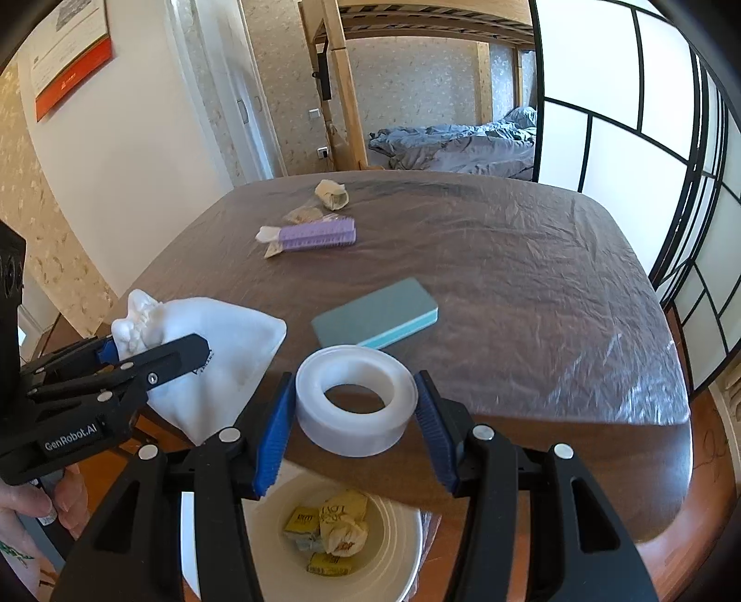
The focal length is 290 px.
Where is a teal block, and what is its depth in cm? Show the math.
Position in the image: (375, 313)
Endpoints: (320, 344), (433, 297)
Span in pixels = sqrt((433 - 320)**2 + (344 - 297)**2) = 122 px
Real span ~ 9.0 cm
Depth = focal length * real span / span in pixels = 290 * 9.0 / 122 = 21.4 cm
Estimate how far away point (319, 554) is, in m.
0.34
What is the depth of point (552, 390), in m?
0.15
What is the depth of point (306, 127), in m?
2.13
